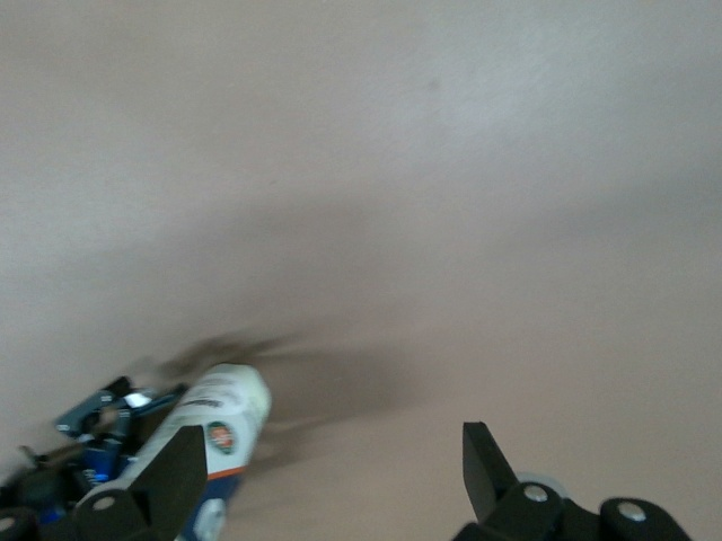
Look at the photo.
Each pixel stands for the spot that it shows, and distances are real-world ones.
Q: Calculate the distance from the spot at (285, 369) to the spot at (481, 347). Roughly is fine.
A: About 195 mm.
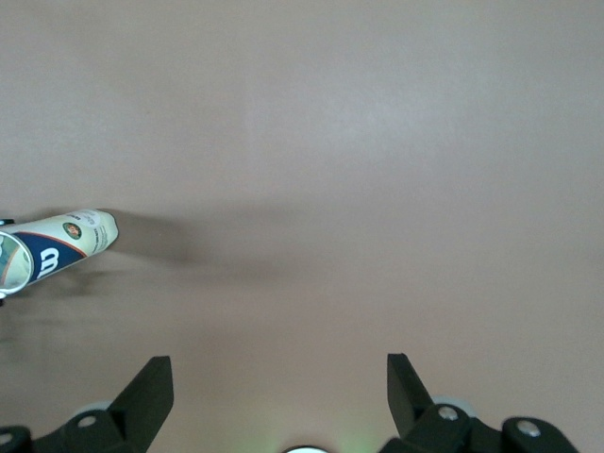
Q: Calculate the distance from the spot at (196, 188) to the spot at (148, 397). Roughly is fine.
A: About 514 mm.
